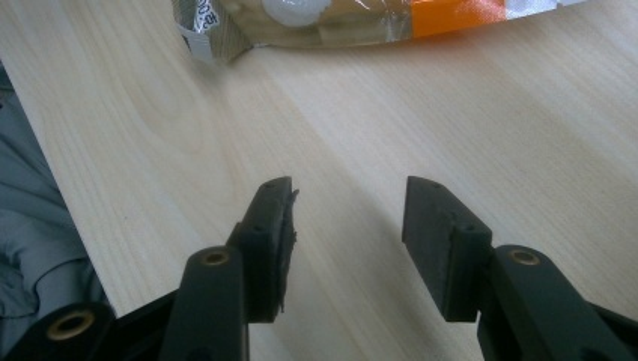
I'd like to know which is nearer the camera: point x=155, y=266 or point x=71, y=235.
Point x=155, y=266.
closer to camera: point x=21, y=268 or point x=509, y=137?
Point x=509, y=137.
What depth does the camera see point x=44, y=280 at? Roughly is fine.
About 17 centimeters.
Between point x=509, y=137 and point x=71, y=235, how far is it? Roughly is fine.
About 23 centimeters.
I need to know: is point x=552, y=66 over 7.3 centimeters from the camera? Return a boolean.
True
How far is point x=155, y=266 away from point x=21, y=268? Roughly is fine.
About 11 centimeters.
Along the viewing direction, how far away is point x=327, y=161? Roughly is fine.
About 14 centimeters.
